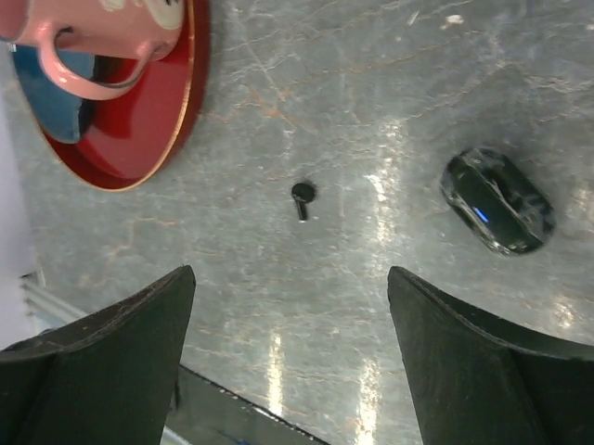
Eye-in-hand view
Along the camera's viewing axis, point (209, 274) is 15in out.
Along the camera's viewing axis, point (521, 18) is 7in out.
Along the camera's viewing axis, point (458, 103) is 8in out.
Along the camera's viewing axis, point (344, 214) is 11in out.
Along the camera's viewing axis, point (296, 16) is 10in out.
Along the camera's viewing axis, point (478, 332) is 3in out.
